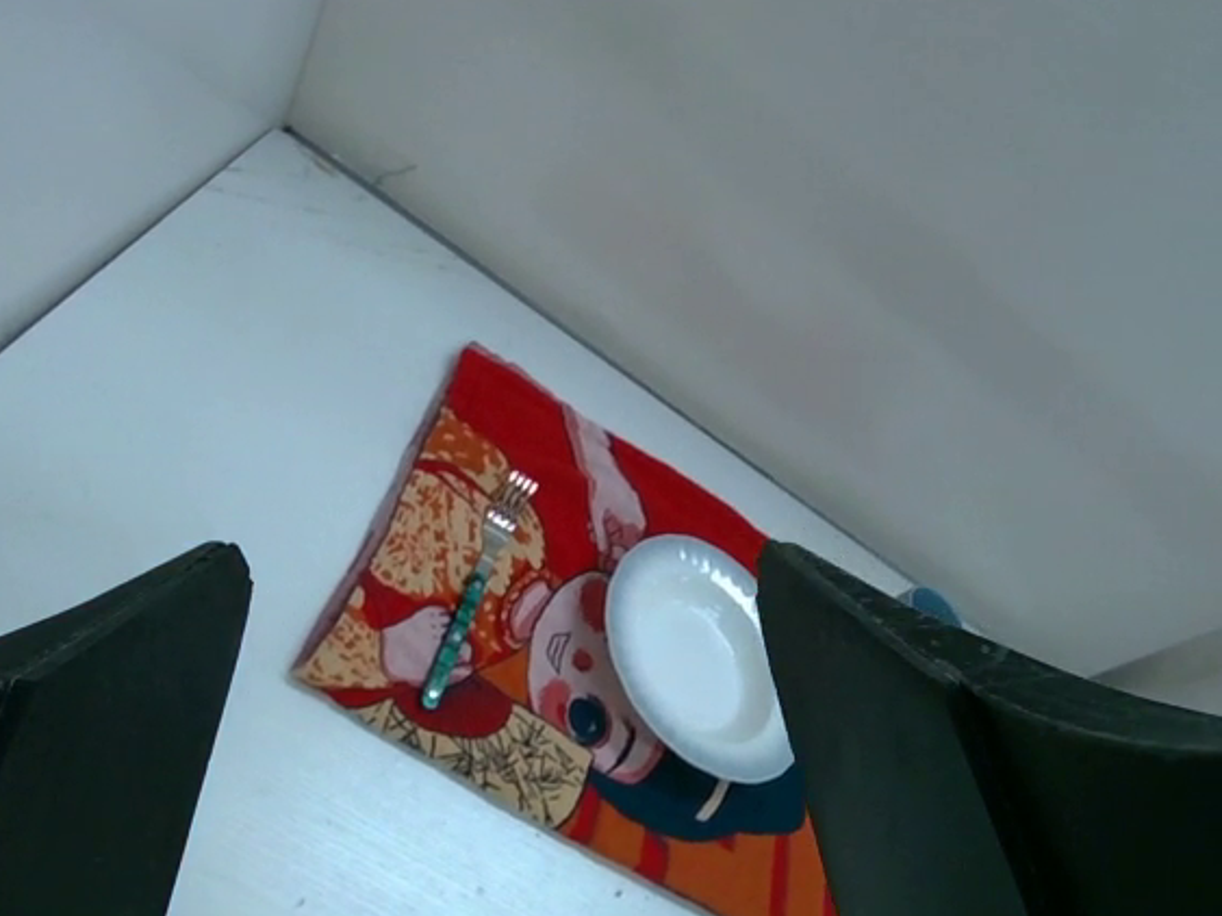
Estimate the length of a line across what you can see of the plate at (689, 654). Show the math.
True size ≈ 19.8 cm
Edges: (664, 534), (717, 776)
Size in pixels = sqrt((717 - 664)^2 + (776 - 534)^2) = 248 px
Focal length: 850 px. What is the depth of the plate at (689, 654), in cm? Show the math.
Distance from the camera = focal length * true size / size in pixels = 850 * 19.8 / 248 = 67.9 cm
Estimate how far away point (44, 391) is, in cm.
54.1
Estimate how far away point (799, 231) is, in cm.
76.1
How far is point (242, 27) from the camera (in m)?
0.61
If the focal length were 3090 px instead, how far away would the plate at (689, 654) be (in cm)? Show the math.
Distance from the camera = focal length * true size / size in pixels = 3090 * 19.8 / 248 = 246.7 cm
